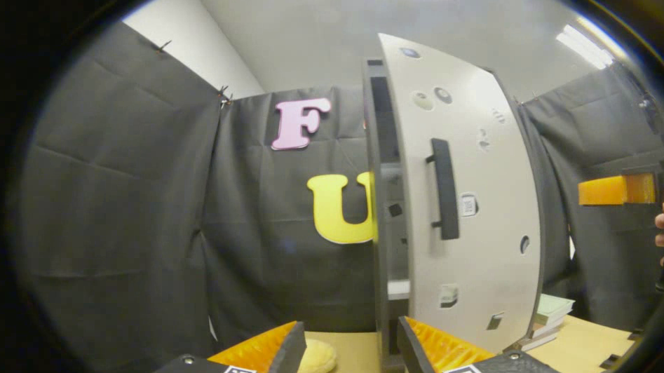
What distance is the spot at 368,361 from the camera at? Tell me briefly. It's 46.6 cm away.
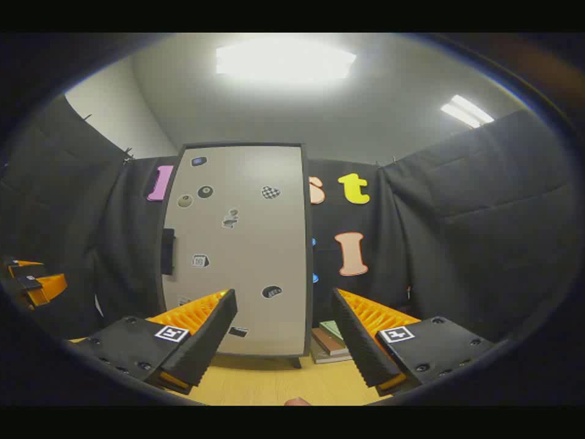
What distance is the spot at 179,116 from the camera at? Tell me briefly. It's 183.7 cm away.
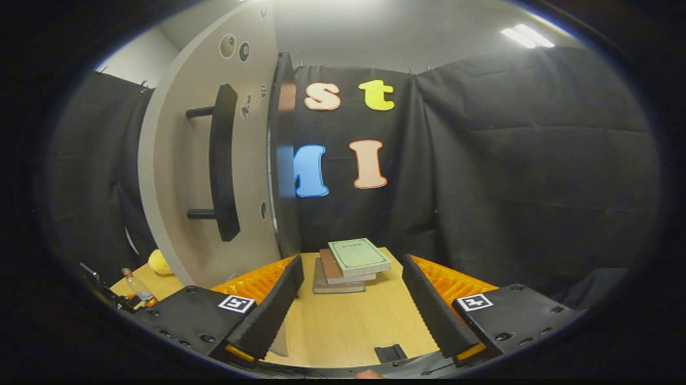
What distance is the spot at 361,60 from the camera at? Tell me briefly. It's 96.5 cm away.
